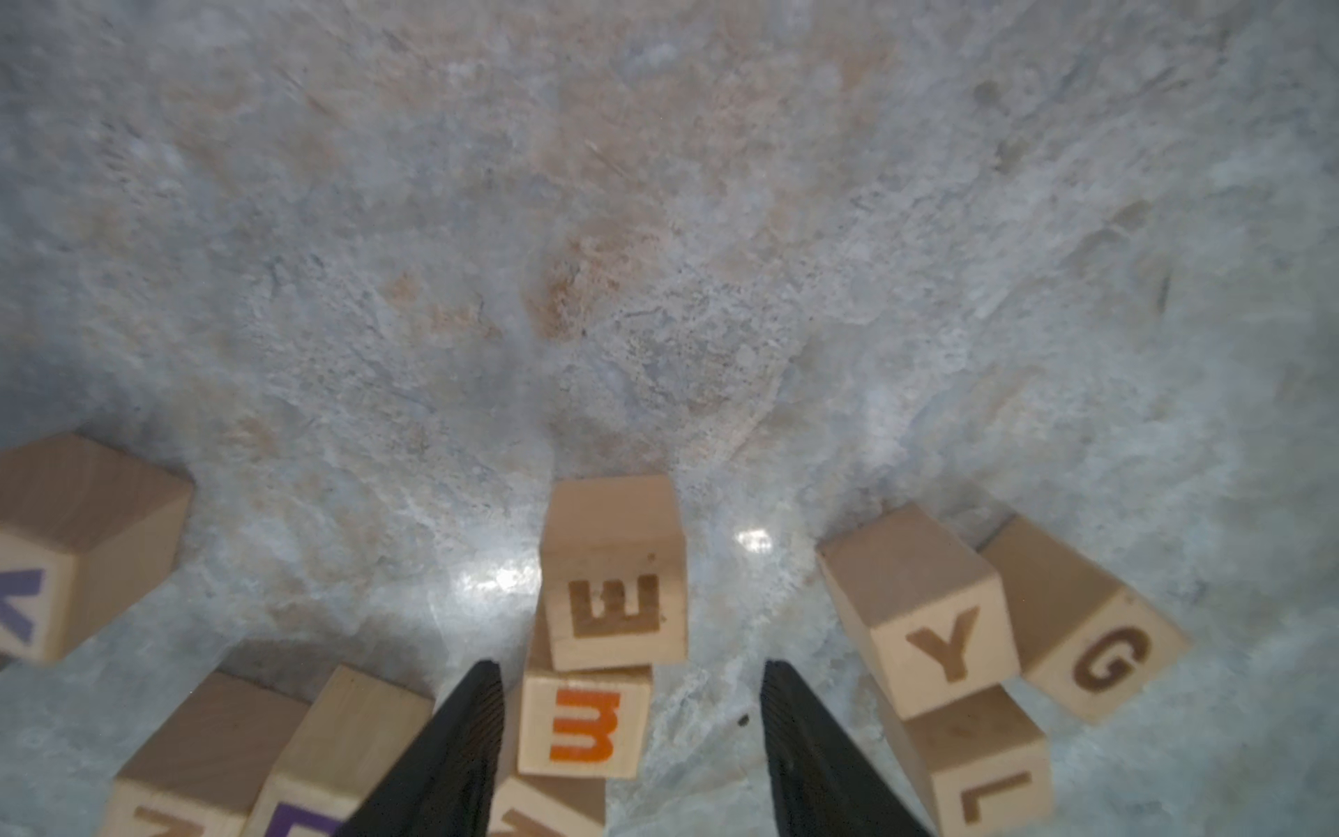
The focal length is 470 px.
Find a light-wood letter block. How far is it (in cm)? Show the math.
Position in the image: (188, 786)
Edge pixels: (148, 740), (256, 799)
Size in pixels = sqrt((256 - 148)**2 + (799 - 740)**2) = 123 px
True size ~ 2.9 cm
Distance from the camera = focal length * true size / size in pixels = 470 * 2.9 / 123 = 11.1 cm
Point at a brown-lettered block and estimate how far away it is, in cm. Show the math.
Position in the image: (1095, 637)
Edge pixels: (1025, 676), (1106, 572)
Size in pixels = sqrt((1106 - 1025)**2 + (676 - 572)**2) = 132 px
True size ~ 2.9 cm
Distance from the camera = focal length * true size / size in pixels = 470 * 2.9 / 132 = 10.3 cm
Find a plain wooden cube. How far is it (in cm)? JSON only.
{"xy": [91, 507], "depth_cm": 9.8}
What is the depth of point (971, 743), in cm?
12.2
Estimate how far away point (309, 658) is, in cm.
13.4
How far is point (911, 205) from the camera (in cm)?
10.6
